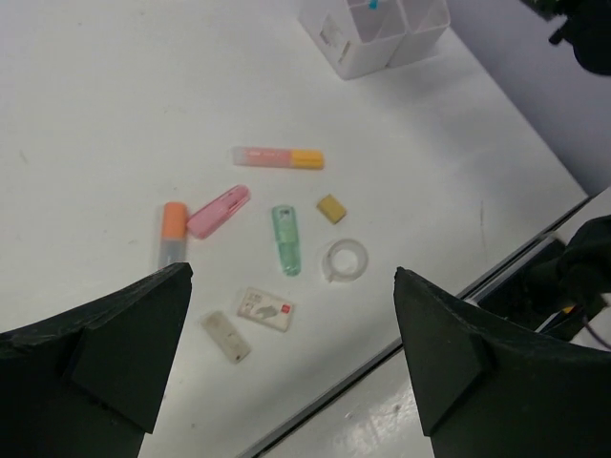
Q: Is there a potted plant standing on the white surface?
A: No, there is no potted plant on the white surface.
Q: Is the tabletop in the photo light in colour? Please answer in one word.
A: Yes
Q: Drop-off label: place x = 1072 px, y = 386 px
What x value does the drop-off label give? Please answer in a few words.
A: 1072 px
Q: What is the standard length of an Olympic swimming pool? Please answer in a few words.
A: 50 metres
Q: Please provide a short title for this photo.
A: Small items scattered on a white table
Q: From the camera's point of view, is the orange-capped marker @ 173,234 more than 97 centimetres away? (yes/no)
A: no
